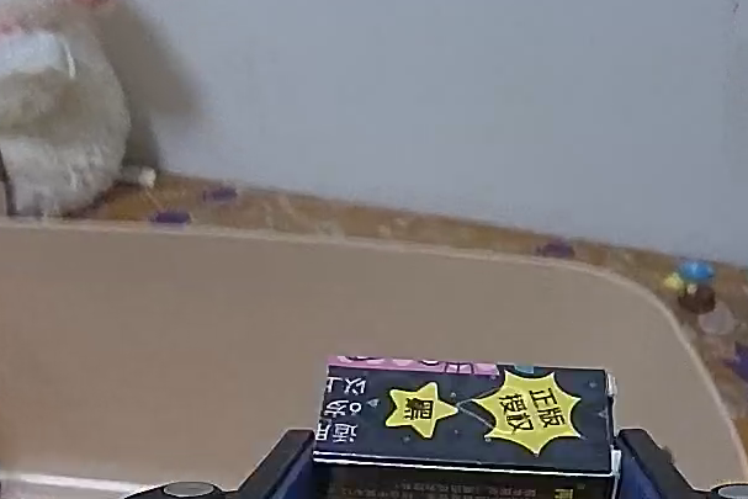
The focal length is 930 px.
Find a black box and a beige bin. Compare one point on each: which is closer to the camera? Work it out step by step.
Black box: pixel (429, 451), depth ≈ 13.1 cm
Beige bin: pixel (107, 362), depth ≈ 33.6 cm
Compare the depths: 13.1 < 33.6
Closer to the camera: black box
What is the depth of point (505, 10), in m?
0.59
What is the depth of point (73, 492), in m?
0.34
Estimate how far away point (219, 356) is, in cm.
33.6
